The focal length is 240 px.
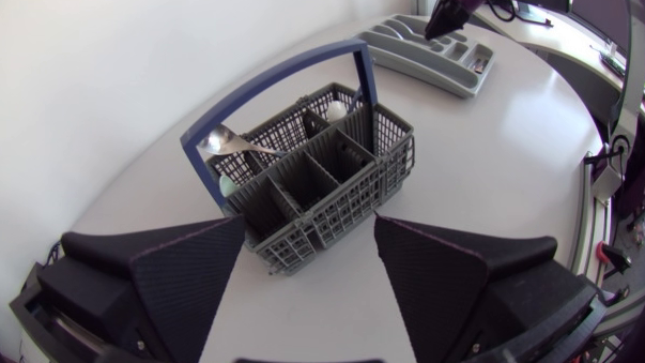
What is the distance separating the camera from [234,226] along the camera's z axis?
93 mm

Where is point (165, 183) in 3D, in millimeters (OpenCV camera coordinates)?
(-337, 12, 445)

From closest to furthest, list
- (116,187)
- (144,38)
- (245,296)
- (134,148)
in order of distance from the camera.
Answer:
1. (245,296)
2. (144,38)
3. (116,187)
4. (134,148)

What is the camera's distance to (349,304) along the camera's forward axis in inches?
10.75

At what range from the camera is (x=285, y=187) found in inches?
11.60

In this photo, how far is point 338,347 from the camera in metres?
0.243

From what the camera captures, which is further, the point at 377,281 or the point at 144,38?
the point at 144,38

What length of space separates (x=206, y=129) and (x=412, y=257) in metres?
0.175

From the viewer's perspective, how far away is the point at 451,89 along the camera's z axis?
439mm

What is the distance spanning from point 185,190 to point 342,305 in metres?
0.357

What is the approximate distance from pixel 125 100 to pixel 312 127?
0.506 meters

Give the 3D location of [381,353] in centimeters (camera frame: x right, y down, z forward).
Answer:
(7.2, 20.6, 22.9)

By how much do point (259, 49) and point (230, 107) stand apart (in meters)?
0.592

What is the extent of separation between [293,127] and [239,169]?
0.317ft

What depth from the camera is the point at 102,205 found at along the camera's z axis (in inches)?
17.55

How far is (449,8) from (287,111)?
1.058ft

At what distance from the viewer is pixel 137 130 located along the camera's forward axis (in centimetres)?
50.0

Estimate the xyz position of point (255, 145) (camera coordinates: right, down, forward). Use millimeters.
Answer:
(-88, -47, 308)

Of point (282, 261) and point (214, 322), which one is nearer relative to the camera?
point (282, 261)

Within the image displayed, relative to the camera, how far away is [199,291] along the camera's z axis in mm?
66

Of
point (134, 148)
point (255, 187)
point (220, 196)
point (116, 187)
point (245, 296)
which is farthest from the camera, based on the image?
point (134, 148)

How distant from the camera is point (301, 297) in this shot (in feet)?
0.943

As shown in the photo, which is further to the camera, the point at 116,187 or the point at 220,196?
the point at 116,187
